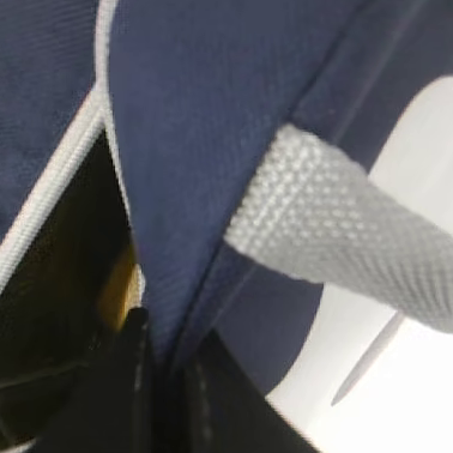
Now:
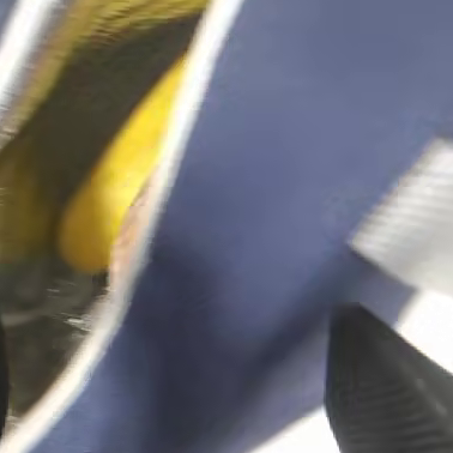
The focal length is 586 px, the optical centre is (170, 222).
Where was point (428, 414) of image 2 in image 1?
on the gripper
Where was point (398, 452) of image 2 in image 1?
on the gripper
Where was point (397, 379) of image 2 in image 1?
on the gripper
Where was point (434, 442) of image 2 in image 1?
on the gripper
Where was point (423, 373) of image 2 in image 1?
on the gripper
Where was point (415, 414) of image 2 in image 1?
on the gripper
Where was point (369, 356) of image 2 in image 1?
on the gripper
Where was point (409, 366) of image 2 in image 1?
on the gripper
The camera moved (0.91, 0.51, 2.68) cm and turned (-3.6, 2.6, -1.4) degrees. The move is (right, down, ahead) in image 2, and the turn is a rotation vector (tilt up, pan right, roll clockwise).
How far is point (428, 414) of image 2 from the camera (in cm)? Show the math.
Same point in image 1: it moves with the camera, so can't triangulate
Depth by eye ≈ 8.0 cm
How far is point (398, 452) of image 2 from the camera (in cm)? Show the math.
Same point in image 1: it moves with the camera, so can't triangulate
Depth by eye ≈ 8.9 cm
